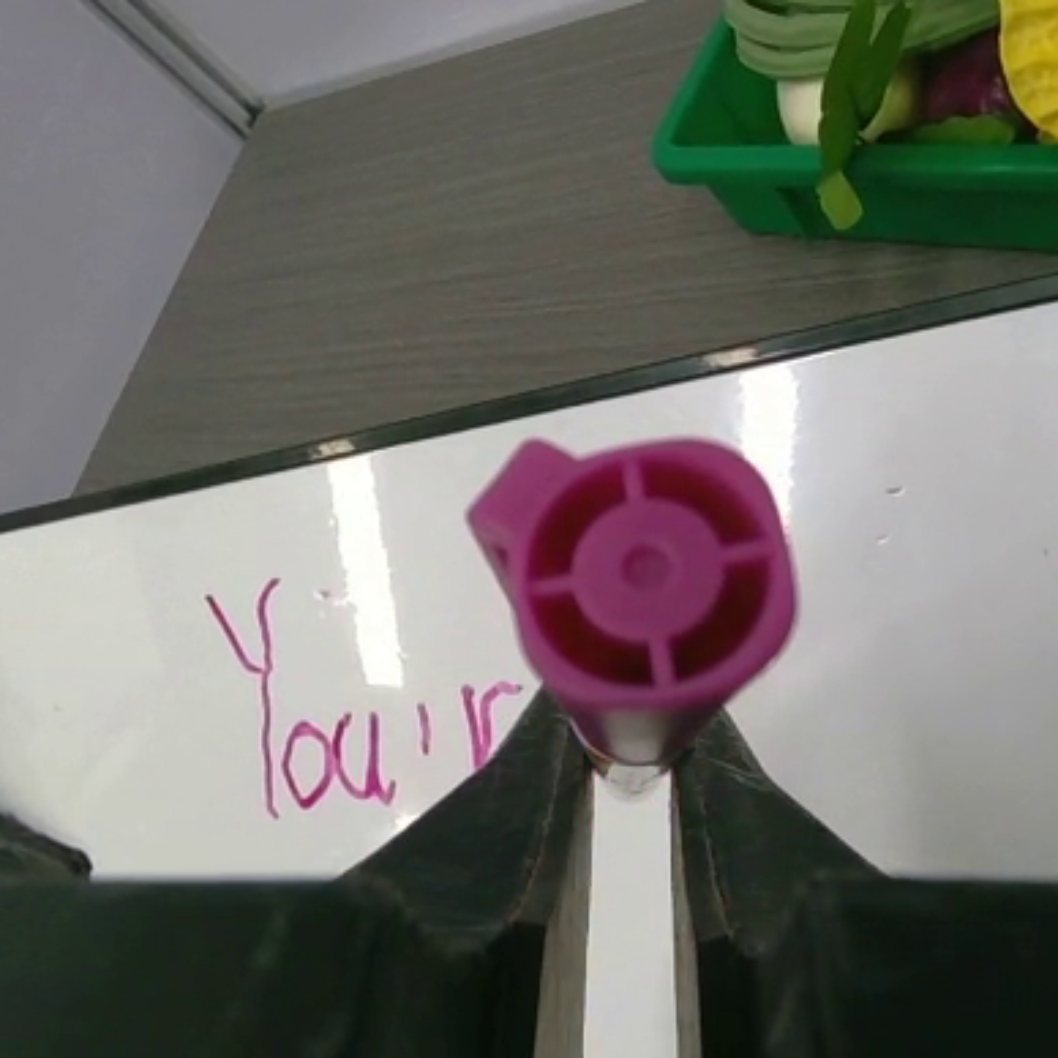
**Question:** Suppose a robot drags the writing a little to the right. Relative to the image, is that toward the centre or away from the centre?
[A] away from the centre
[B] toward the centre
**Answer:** B

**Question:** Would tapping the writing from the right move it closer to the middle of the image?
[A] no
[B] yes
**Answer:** A

